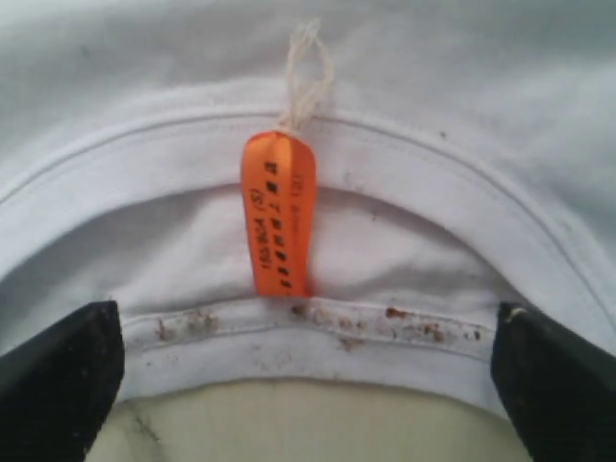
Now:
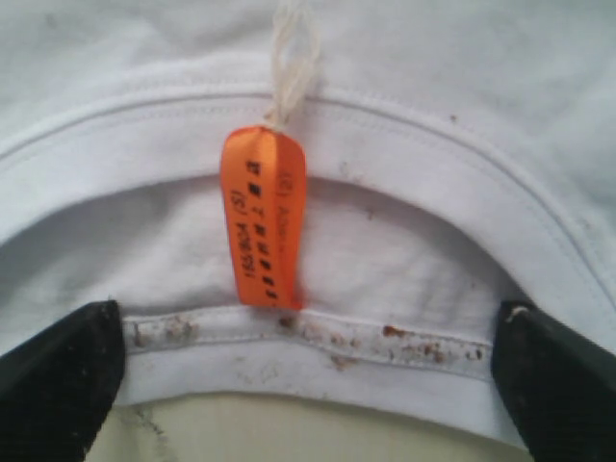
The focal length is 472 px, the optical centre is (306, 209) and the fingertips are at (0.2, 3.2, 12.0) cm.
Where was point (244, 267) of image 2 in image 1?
[261, 259]
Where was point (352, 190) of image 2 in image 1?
[355, 197]
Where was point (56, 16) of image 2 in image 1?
[88, 49]
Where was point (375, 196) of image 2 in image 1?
[375, 202]
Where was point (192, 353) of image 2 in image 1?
[213, 344]
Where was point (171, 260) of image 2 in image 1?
[193, 260]
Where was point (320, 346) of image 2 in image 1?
[330, 330]
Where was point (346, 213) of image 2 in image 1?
[351, 216]
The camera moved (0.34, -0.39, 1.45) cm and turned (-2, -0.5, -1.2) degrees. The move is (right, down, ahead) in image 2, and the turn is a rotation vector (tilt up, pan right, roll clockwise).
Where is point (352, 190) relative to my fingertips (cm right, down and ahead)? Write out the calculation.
Same point in image 1: (355, 197)
Lens distortion: small
Corrected for the turn = (355, 197) rotated by (2, 0.5, 1.2) degrees = (360, 182)
Shift in x = 360 − 352 = 8 px, too small to triangulate
Depth ≈ 11.0 cm
Right of the camera = (x − centre x) × depth ÷ focal length = (352 − 306) × 11.0 ÷ 472 = 1.1 cm
Down from the camera = (y − centre y) × depth ÷ focal length = (190 − 209) × 11.0 ÷ 472 = -0.4 cm
Offset = (right, down, depth) − fingertips = (1.1, -0.4, 11.0) − (0.2, 3.2, 12.0) = (0.9, -3.6, -1.0) cm
Is that point where the fingertips would close? no
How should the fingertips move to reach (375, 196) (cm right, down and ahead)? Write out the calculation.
Same point in image 1: (375, 202)
Lens distortion: small
Corrected for the turn = (375, 202) rotated by (2, 0.5, 1.2) degrees = (380, 187)
Shift in y = 187 − 196 = -9 px, too small to triangulate
Depth ≈ 11.0 cm
Right of the camera = (x − centre x) × depth ÷ focal length = (375 − 306) × 11.0 ÷ 472 = 1.6 cm
Down from the camera = (y − centre y) × depth ÷ focal length = (196 − 209) × 11.0 ÷ 472 = -0.3 cm
Offset = (right, down, depth) − fingertips = (1.6, -0.3, 11.0) − (0.2, 3.2, 12.0) = (1.4, -3.5, -1.0) cm
Is that point where the fingertips would close? no
